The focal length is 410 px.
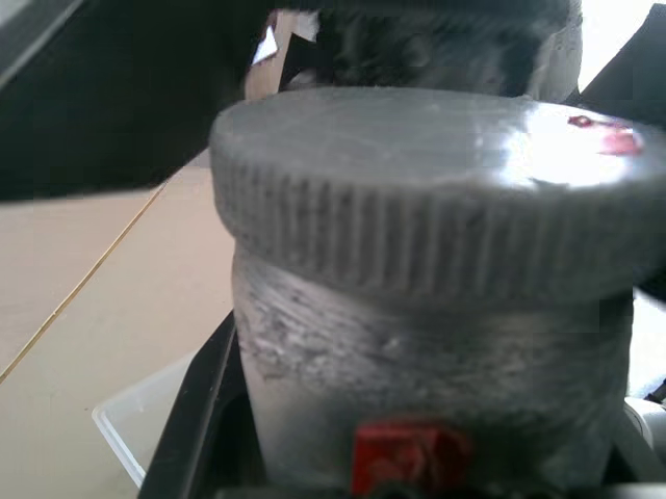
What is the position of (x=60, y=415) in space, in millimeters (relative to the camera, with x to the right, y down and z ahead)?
(-178, 108, 263)

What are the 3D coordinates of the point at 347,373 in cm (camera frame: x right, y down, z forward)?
(0.2, 1.8, 5.9)

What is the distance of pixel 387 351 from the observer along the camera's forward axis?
0.057 metres

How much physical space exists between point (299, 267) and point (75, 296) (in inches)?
15.83

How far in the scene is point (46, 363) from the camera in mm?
305

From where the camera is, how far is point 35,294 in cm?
38.1

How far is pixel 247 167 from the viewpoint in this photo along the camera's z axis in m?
0.056

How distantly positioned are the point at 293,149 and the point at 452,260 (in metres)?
0.026

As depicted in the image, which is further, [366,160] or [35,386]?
[35,386]

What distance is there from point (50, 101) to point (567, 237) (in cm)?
9.0

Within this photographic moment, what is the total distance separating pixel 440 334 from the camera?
0.056 meters

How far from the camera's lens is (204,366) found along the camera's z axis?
70mm

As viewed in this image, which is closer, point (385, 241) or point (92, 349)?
point (385, 241)

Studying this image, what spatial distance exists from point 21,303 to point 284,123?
41.9 cm

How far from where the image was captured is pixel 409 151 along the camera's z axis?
0.188 feet

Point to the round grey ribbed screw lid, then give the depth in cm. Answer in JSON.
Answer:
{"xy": [437, 198], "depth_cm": 4.9}

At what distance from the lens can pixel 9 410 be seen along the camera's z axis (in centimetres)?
26.7
